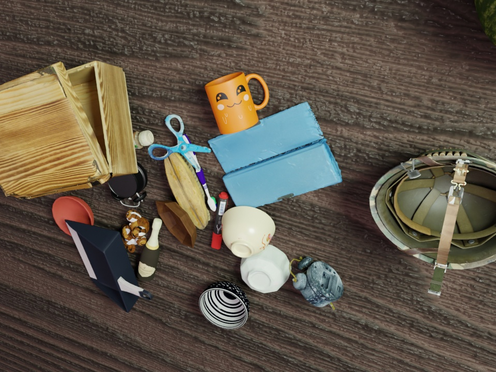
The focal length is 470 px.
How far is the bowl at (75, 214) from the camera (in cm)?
123.0
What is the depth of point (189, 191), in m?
1.03
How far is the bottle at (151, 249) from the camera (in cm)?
117.4
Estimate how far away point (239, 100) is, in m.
0.86
